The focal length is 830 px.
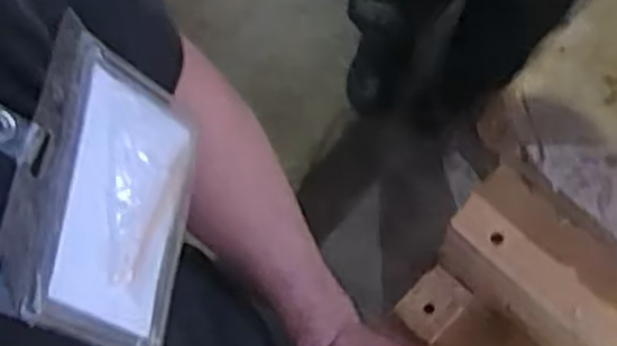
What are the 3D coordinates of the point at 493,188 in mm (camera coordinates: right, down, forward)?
(129, 11, 578)

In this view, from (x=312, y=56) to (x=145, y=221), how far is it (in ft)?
4.75

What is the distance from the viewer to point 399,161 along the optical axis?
1.61 metres

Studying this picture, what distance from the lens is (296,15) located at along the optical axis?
68.00 inches

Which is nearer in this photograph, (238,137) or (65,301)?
(65,301)

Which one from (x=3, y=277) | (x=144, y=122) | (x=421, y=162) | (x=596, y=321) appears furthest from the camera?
(x=421, y=162)

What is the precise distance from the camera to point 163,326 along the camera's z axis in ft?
1.02

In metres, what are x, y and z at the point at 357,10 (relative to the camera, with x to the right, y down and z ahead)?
(0.065, -0.214, 1.102)

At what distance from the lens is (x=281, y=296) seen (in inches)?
22.81

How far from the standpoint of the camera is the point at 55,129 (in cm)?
26.9

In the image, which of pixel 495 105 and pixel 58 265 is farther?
pixel 495 105

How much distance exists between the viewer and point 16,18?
248 mm

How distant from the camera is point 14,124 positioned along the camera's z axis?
0.832 ft

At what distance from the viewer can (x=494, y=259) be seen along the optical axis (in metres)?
0.57

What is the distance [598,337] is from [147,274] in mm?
349

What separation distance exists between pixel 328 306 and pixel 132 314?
1.058 ft

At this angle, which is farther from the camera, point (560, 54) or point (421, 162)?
point (421, 162)

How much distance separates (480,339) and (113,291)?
44.5 centimetres

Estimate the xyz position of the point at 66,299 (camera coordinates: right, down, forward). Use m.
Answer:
(-0.076, 0.040, 0.263)

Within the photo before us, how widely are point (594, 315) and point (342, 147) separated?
114.7cm

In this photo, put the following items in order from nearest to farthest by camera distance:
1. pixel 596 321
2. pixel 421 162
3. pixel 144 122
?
pixel 144 122 → pixel 596 321 → pixel 421 162

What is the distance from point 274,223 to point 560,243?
0.640ft

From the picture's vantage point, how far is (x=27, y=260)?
0.25m
